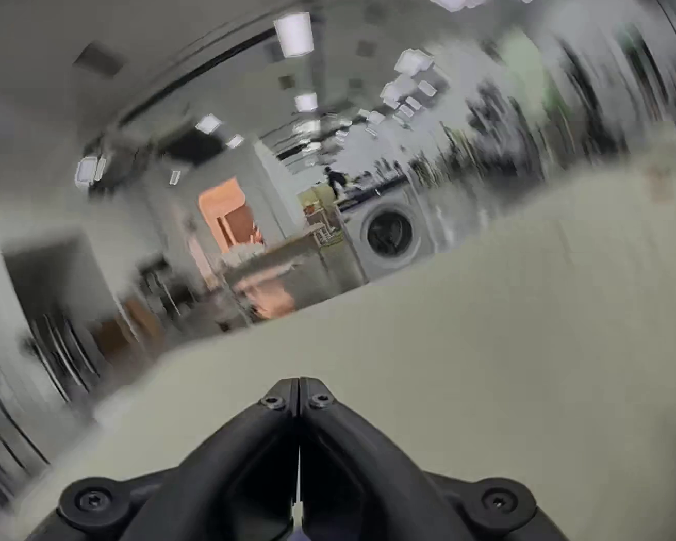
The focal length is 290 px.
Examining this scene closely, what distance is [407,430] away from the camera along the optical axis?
35.7 cm

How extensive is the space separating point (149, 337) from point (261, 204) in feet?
13.225

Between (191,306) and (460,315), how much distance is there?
244.00 inches

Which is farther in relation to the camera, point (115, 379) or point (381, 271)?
point (115, 379)

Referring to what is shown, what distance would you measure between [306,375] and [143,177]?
7.209 m

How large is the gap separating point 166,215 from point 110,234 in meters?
1.528

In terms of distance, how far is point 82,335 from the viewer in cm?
428.5

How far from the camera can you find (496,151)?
4.421 m

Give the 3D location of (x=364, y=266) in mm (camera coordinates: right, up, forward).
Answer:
(199, 26, 2203)

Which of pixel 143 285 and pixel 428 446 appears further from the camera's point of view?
pixel 143 285

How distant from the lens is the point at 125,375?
8.965ft

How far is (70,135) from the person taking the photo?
4.407 m

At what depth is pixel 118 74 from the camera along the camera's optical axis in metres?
3.846

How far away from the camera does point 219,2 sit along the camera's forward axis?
3.584 meters

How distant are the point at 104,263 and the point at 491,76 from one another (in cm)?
967.0

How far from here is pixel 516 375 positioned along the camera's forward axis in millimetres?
359

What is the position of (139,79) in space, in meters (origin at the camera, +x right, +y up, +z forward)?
(-4.187, 4.173, 4.393)

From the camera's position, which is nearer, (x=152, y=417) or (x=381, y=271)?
(x=152, y=417)

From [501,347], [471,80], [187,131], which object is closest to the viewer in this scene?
[501,347]

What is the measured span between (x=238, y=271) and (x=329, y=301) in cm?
132.5

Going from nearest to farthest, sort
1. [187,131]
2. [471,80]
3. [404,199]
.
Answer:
[404,199] → [187,131] → [471,80]

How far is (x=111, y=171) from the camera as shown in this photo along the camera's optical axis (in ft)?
14.696

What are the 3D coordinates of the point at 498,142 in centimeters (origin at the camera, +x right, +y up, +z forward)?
(289.5, 217.3, 437.2)
